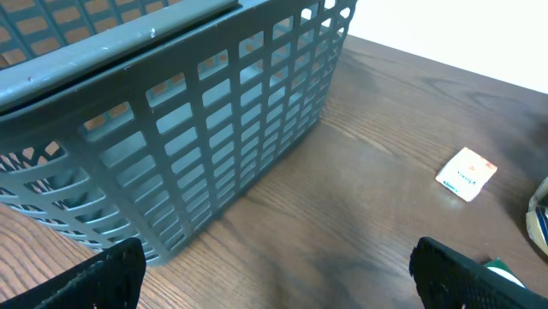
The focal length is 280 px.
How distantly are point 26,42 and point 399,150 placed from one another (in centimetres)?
50.5

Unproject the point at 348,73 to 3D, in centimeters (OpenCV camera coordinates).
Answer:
(14.9, -16.8, 57.5)

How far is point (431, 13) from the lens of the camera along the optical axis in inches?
22.89

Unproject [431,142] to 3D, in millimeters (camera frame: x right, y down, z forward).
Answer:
(256, -21, 457)

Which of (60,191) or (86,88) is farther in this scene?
(60,191)

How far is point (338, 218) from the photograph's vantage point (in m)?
0.36

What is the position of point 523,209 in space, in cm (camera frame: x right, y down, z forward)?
(34.1, 7.6, 38.0)

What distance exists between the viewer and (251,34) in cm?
18.4

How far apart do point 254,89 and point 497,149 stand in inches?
17.27

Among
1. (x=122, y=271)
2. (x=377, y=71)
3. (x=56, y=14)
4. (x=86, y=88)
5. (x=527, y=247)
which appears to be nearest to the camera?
(x=122, y=271)

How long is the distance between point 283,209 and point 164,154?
0.686 ft

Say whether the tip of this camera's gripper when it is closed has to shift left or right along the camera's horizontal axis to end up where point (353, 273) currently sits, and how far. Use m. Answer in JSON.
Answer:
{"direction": "right", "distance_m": 0.090}

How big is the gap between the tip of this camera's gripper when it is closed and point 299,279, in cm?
24.5

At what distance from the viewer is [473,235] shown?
0.35 meters

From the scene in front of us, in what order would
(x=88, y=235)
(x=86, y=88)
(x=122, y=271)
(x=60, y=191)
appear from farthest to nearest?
(x=88, y=235), (x=60, y=191), (x=86, y=88), (x=122, y=271)

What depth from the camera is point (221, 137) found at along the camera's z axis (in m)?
0.24

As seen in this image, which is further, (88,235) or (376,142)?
(376,142)

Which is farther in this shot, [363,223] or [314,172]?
[314,172]

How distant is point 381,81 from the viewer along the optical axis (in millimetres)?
561

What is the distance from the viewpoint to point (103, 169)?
157mm

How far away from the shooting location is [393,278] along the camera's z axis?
12.52 inches

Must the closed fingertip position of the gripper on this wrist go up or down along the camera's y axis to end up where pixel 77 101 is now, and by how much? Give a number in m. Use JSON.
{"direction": "up", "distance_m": 0.055}

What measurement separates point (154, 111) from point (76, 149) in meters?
0.04

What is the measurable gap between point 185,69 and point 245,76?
8.2 cm

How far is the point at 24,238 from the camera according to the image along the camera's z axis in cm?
33.5

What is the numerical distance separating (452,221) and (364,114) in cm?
21.9

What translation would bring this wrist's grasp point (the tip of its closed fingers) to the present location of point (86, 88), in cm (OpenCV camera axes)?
(-7.4, -6.0, 1.4)
